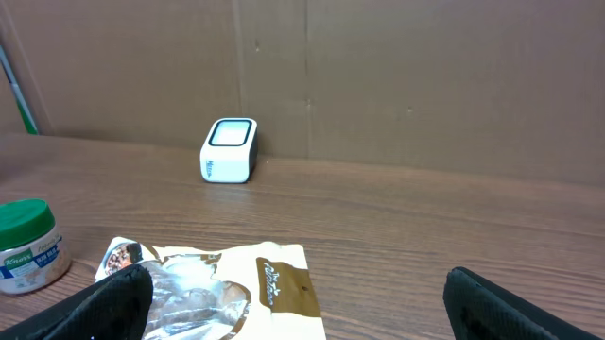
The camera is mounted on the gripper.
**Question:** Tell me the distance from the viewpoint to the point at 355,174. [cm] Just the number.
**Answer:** 58.5

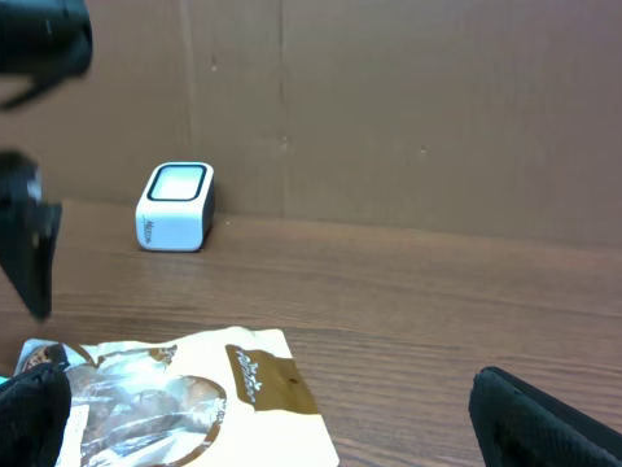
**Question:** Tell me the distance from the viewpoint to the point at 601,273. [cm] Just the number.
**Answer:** 52.3

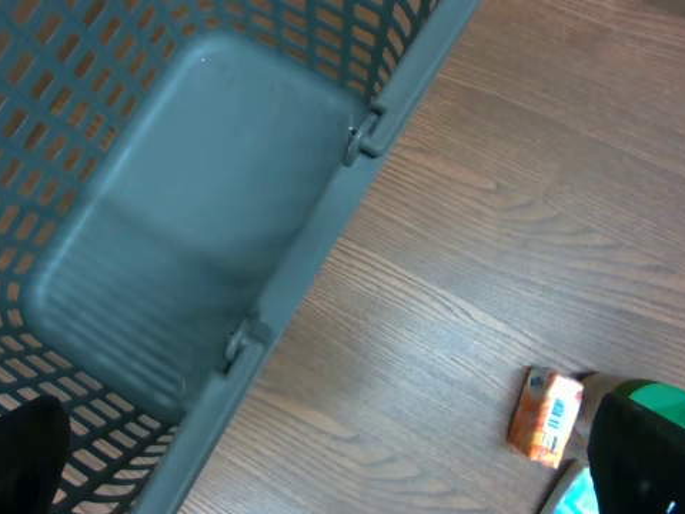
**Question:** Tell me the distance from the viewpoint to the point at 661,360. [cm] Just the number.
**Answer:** 44.8

